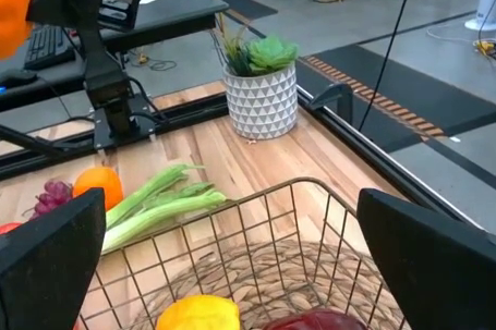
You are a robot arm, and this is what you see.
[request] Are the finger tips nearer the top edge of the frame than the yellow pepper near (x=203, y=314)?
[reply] Yes.
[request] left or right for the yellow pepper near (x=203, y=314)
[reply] Left.
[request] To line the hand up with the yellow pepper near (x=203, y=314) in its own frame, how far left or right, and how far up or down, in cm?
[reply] Left by 1.1 centimeters, down by 19.1 centimeters.
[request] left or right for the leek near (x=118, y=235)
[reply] Left.
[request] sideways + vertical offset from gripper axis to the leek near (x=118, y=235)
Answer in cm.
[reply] Left by 12.7 centimeters, down by 23.2 centimeters.
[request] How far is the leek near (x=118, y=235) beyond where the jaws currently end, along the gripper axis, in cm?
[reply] 30.3 centimeters.
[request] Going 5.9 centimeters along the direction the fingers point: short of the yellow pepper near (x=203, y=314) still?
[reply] Yes.
